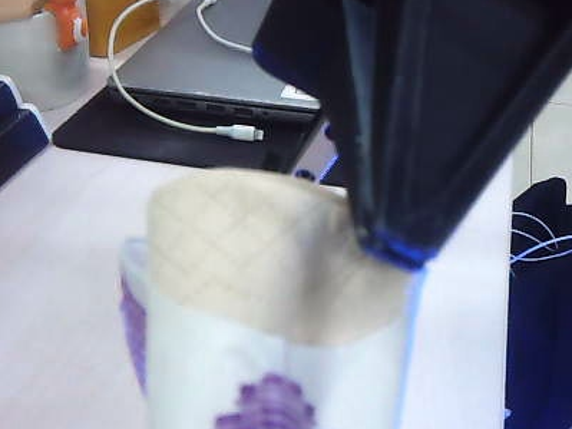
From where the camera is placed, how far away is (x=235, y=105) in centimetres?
46.3

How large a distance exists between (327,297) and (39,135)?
1.336 feet

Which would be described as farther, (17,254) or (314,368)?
(17,254)

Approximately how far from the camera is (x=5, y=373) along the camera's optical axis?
30.6 cm

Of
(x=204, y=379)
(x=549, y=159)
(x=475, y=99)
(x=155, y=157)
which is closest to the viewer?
(x=204, y=379)

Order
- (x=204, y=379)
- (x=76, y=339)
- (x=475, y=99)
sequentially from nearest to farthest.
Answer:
(x=204, y=379) < (x=475, y=99) < (x=76, y=339)

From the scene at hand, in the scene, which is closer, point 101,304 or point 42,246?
point 101,304

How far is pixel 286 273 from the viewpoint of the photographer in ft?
0.31

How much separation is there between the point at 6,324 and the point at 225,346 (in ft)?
0.92

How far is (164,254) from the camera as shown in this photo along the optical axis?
9.5 centimetres

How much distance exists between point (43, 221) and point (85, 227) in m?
0.03

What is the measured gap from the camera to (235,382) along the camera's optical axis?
0.273 ft

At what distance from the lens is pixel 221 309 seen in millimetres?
89

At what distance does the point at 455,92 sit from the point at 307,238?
33 mm

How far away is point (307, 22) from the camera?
14.5cm

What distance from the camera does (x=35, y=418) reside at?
0.29 metres

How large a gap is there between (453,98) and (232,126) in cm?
36.1

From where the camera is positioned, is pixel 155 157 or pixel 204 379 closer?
pixel 204 379

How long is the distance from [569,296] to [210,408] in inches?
34.96

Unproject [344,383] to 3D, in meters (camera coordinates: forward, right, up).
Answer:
(0.088, 0.008, -0.023)

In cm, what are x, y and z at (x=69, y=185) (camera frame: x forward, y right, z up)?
(42.7, -13.7, 1.8)

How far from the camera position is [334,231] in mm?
102

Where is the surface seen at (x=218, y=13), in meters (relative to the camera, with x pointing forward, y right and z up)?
(0.578, -0.057, 0.172)
